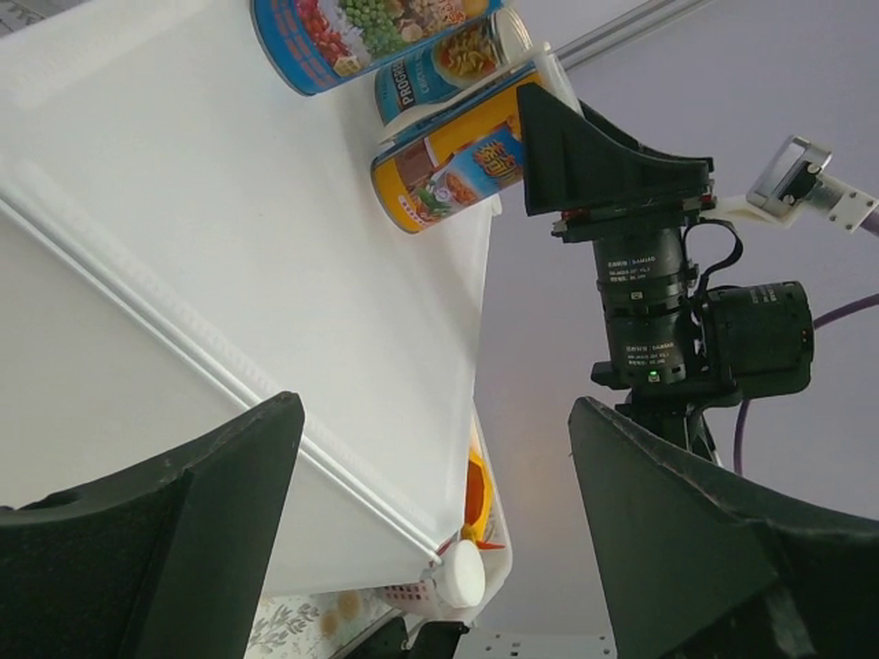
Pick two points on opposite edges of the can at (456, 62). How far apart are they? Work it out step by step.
True size ~ 13.3 cm
Opposite edges: (377, 99), (526, 30)
Size in the image = sqrt((526 - 377)**2 + (99 - 30)**2) = 164 px
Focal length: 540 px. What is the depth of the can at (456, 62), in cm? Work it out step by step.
Distance = focal length * true size / size in the image = 540 * 13.3 / 164 = 43.8 cm
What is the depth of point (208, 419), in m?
0.215
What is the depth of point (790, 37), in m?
0.735
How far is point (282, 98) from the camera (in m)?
0.309
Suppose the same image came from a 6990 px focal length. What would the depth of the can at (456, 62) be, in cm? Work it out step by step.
Distance = focal length * true size / size in the image = 6990 * 13.3 / 164 = 566.9 cm
